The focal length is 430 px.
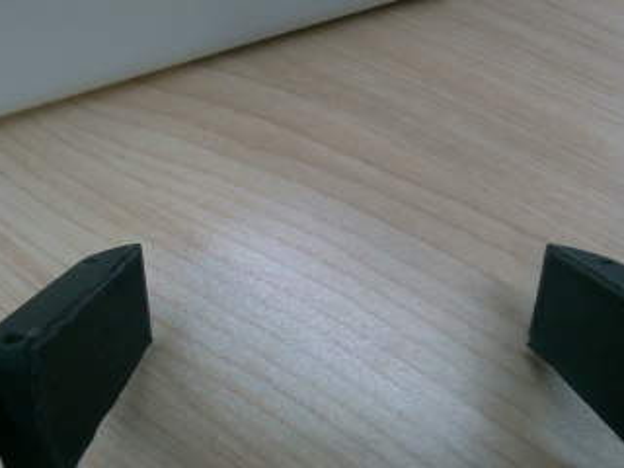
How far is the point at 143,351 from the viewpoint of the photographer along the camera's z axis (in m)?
0.093

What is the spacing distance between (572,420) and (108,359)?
0.097m

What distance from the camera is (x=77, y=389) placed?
2.45 inches

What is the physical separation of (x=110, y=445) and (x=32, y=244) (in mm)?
58

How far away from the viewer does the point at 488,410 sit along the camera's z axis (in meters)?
0.095

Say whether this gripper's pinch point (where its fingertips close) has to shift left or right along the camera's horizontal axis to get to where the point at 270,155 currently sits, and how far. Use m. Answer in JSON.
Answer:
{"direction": "left", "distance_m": 0.019}

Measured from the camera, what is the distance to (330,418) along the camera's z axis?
0.094 m

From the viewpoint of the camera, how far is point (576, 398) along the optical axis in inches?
3.83

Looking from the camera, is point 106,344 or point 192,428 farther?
point 192,428

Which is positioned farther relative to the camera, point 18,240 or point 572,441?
point 18,240

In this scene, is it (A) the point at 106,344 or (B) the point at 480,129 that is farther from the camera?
(B) the point at 480,129

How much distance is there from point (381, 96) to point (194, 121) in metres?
0.060

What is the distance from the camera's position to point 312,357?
0.100m

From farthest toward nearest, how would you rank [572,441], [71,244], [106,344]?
[71,244] > [572,441] > [106,344]

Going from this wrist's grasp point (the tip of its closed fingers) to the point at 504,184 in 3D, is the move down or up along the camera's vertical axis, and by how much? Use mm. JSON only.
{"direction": "up", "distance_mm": 21}

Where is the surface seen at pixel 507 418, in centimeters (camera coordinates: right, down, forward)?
(4.4, 4.1, 9.5)

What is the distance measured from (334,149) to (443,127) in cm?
3.5

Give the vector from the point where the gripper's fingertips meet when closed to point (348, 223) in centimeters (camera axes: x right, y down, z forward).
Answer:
(0.3, -0.9, 0.3)

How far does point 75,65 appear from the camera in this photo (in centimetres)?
12.4

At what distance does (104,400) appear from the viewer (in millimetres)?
70

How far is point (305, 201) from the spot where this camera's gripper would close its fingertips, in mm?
19

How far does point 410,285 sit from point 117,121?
101mm

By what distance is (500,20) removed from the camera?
0.497 feet

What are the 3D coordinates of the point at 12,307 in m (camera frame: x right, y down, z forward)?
(-0.076, 0.018, 0.105)

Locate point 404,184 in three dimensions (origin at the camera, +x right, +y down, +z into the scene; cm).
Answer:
(2.6, -1.4, 12.1)

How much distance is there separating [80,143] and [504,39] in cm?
14.4

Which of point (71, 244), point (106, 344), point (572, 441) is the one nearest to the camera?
point (106, 344)
